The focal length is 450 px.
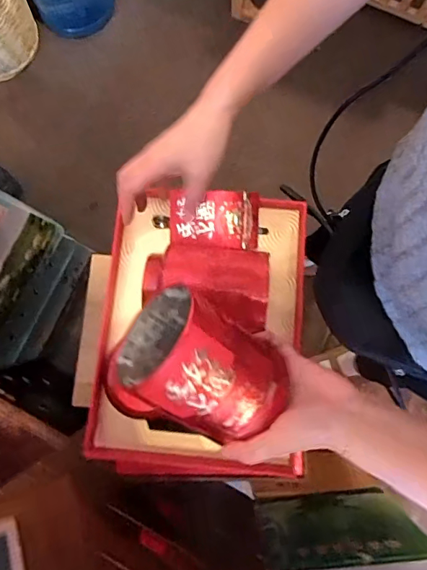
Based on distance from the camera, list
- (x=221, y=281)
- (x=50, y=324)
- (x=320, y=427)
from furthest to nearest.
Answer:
(x=50, y=324)
(x=221, y=281)
(x=320, y=427)

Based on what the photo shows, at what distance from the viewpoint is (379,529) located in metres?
0.876

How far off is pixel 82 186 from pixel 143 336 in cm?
101.4

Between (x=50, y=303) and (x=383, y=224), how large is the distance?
2.939 feet

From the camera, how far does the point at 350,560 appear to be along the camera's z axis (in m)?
0.751

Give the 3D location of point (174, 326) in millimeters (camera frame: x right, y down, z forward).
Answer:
(-38, 38, 450)

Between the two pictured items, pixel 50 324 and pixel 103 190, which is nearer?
pixel 50 324

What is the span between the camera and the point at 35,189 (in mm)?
1290

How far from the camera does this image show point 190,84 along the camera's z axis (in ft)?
4.362

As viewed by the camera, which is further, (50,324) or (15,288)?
(50,324)

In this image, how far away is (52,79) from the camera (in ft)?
4.095

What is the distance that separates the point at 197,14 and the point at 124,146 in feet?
1.551

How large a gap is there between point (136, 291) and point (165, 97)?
957 millimetres

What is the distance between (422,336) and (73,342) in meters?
1.061

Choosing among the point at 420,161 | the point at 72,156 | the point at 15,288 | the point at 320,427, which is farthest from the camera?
the point at 72,156

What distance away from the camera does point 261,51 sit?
377mm

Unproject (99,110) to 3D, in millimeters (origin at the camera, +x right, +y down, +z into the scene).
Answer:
(-348, -533, 1290)

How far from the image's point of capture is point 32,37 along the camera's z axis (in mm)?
1363

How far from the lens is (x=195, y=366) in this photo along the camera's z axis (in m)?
0.359

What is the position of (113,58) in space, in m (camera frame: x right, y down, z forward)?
(-0.302, -0.683, 1.258)

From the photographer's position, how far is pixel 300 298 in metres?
0.532

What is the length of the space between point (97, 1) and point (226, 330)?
54.56 inches
